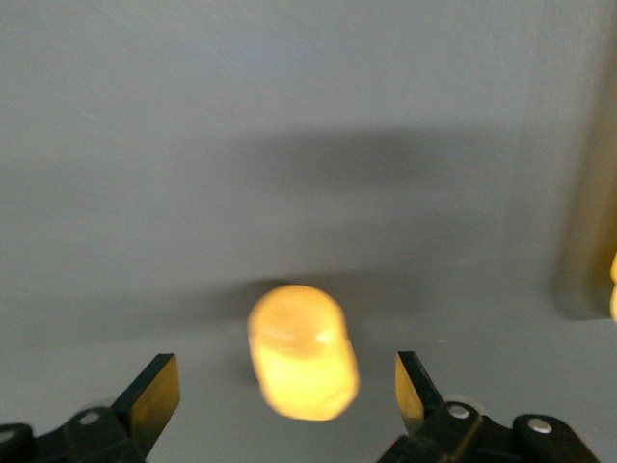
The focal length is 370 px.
[request] What's the z-distance of point (293, 137) from the camera? No need to be exact.
[reply] 205 millimetres.
[request] Could you tell me how far apart point (283, 422) and point (293, 137) really are? No need to be exact.
[reply] 221 millimetres.
[request] camera to point (283, 422) distance pls
No need to be exact.
[reply] 294 millimetres.
[request] If I drew a straight line from point (331, 74) to point (98, 424), how long would it be? No need to be exact.
[reply] 177 millimetres.
[request] camera to point (98, 424) longer than camera to point (331, 74)? True or false?
[reply] False.
[request] Estimate how far point (108, 75) lies from point (133, 59) in the physical scene. No need to be exact.
[reply] 16 millimetres.
[request] Which has the larger distance to the camera, point (133, 59) or point (507, 314)?
[reply] Point (507, 314).
